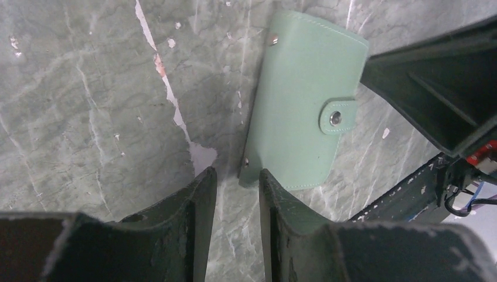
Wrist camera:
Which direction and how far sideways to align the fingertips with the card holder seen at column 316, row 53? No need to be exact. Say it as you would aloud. right by two inches
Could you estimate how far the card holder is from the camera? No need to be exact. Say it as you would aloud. six inches
